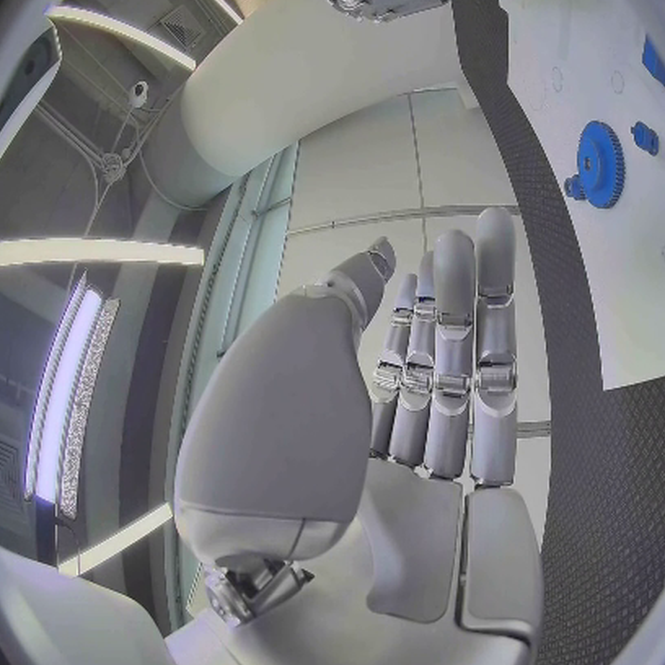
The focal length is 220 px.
Relative to the camera, the surface at <323, 258> sits at a depth of 1.35m.
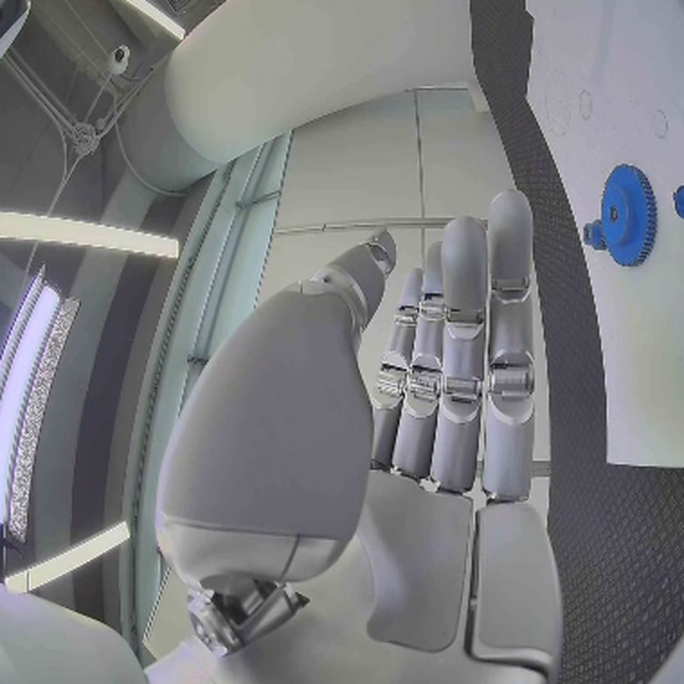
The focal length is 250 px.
Relative to the camera, the surface at <198, 297> sits at a depth of 1.75m.
